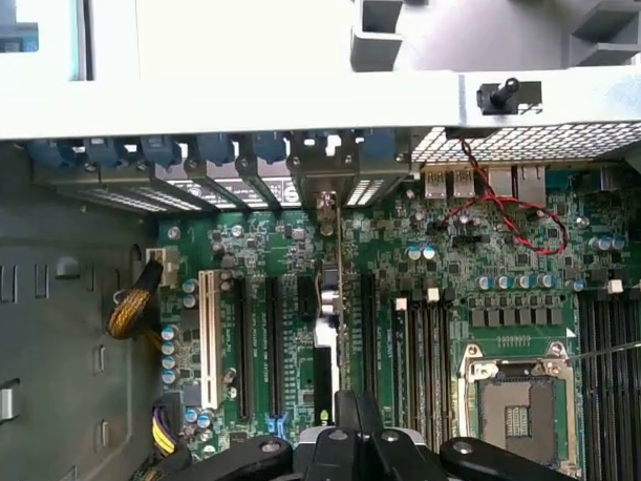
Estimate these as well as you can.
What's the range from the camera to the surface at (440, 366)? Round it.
approximately 0.27 metres

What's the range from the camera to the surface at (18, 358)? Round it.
approximately 0.15 metres

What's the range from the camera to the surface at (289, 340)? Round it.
approximately 0.27 metres

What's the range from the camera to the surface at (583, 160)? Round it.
approximately 0.24 metres

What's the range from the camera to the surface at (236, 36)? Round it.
approximately 0.30 metres

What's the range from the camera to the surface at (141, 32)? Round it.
approximately 0.30 metres

